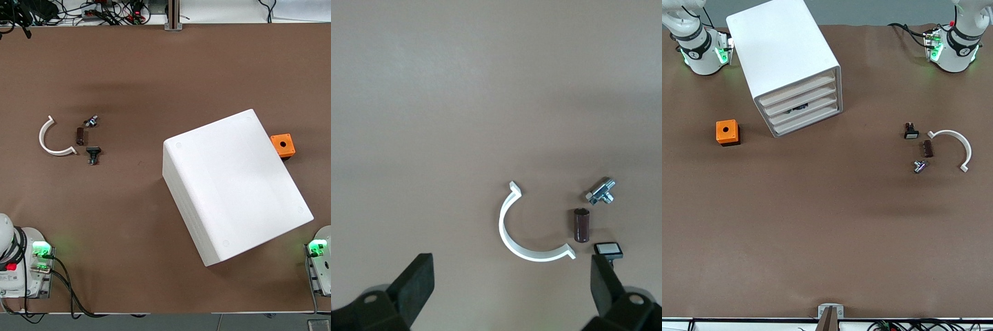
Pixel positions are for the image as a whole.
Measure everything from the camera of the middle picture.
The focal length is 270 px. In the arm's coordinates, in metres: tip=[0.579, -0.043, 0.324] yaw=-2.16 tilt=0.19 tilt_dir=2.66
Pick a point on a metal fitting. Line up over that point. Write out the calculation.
Metal fitting: at (602, 191)
Where the gripper would land: (519, 152)
Offset right in the image ≈ 0.152 m
Offset up in the image ≈ -0.074 m
Image right, in the arm's axes = (cos(yaw), sin(yaw)) = (cos(-2.16), sin(-2.16)) = (-0.556, -0.831)
Image up, in the arm's axes = (-sin(yaw), cos(yaw)) = (0.831, -0.556)
Move = offset right × image right + offset up × image up = 0.152 × (-0.556, -0.831) + (-0.074) × (0.831, -0.556) = (-0.146, -0.085) m
New position = tip + move = (0.579, -0.043) + (-0.146, -0.085) = (0.433, -0.128) m
Distance to move = √((-0.146)² + (-0.085)²) = 0.169 m
Already lined up (within 0.02 m)? 0.169 ≥ 0.02, so no
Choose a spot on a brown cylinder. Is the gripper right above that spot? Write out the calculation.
Brown cylinder: at (582, 227)
Where the gripper would land: (519, 152)
Offset right in the image ≈ 0.115 m
Offset up in the image ≈ -0.143 m
Image right, in the arm's axes = (cos(yaw), sin(yaw)) = (cos(-2.16), sin(-2.16)) = (-0.556, -0.831)
Image up, in the arm's axes = (-sin(yaw), cos(yaw)) = (0.831, -0.556)
Move = offset right × image right + offset up × image up = 0.115 × (-0.556, -0.831) + (-0.143) × (0.831, -0.556) = (-0.183, -0.016) m
New position = tip + move = (0.579, -0.043) + (-0.183, -0.016) = (0.396, -0.059) m
Distance to move = √((-0.183)² + (-0.016)²) = 0.184 m
Lined up (within 0.02 m)? 0.184 ≥ 0.02, so no
